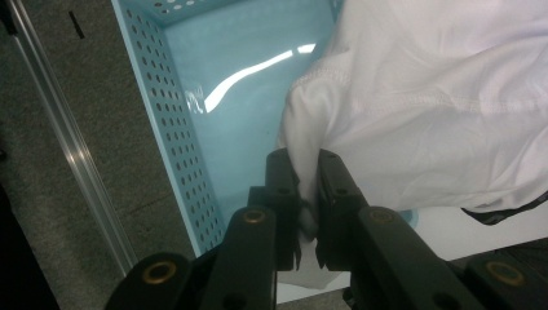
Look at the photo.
Which sits in front relative to the camera, the spot at (301, 237) or the white garment at (427, 97)?

The spot at (301, 237).

Give me the depth of the basket at (175, 129). Use centimetres.

28.6 cm.

How much further away from here is the metal rail at (78, 156) than the spot at (228, 138)? Use centimetres.

71.1 cm.

In this image, which is closer: the spot at (318, 162) or the spot at (87, 235)?

The spot at (318, 162).

As seen in the photo, which lies farther from the camera: the spot at (288, 162) or the spot at (354, 20)?

The spot at (354, 20).

What depth does the camera see the spot at (269, 146) at? Use centimetres.

33.3 cm.

What's the 3D distance the basket at (175, 129) to the white garment at (427, 97)? Use centimetres.

22.9 cm.

